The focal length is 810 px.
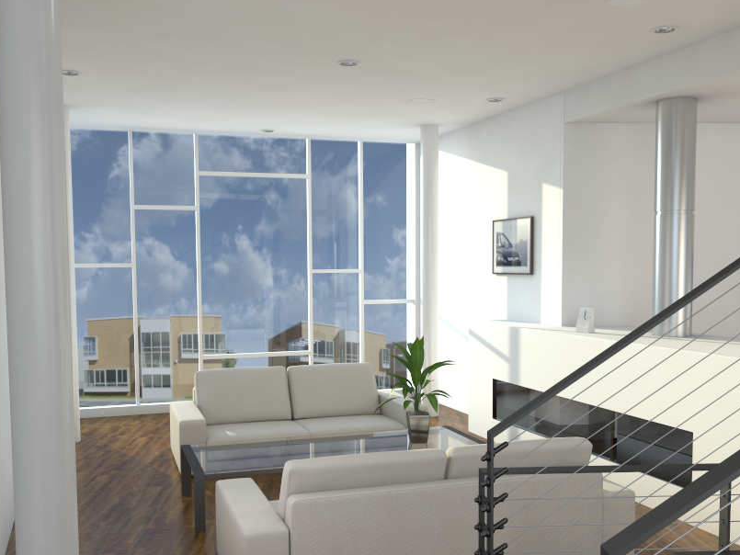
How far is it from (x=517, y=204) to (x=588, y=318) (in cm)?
135

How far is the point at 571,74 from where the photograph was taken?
5014mm

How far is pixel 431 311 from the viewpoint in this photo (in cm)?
674

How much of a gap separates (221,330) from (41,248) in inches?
210

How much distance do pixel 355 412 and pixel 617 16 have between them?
3049mm

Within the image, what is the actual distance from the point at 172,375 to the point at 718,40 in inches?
195

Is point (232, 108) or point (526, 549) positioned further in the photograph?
point (232, 108)

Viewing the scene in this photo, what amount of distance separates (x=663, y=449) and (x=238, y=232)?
14.2 feet

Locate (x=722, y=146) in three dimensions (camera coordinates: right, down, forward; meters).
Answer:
(2.37, -0.88, 5.57)

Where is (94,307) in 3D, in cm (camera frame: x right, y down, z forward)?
(-233, 25, 685)

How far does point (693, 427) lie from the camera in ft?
12.8

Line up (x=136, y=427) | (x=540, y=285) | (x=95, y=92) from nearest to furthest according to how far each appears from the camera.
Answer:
(x=95, y=92), (x=540, y=285), (x=136, y=427)

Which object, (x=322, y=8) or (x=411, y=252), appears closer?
(x=322, y=8)

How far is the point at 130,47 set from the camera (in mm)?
4290

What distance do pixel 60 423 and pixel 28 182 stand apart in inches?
22.9

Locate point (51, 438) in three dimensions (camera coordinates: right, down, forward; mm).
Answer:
(-771, 390, 1942)

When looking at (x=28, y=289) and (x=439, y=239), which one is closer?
(x=28, y=289)

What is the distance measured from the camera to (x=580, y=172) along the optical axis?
551 centimetres

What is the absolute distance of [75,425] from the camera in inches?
229

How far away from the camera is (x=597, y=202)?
552 centimetres

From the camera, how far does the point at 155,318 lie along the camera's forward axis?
702 cm

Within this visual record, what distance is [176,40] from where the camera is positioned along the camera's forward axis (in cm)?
418

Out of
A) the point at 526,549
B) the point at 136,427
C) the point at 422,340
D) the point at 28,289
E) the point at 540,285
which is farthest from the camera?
the point at 136,427
